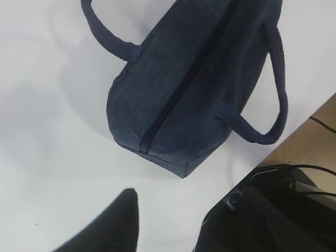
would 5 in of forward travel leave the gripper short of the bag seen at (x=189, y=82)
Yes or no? yes
